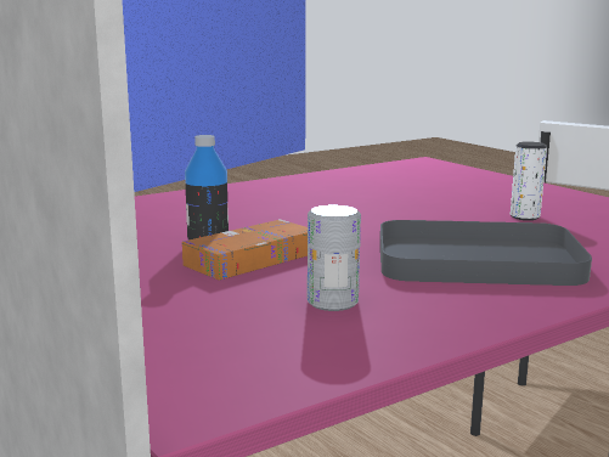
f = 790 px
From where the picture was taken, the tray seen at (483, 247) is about 124 centimetres away.
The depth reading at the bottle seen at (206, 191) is 120 centimetres.
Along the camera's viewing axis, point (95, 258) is 62 centimetres out.
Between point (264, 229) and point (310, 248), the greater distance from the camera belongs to point (264, 229).
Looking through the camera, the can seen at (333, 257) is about 96 centimetres away.
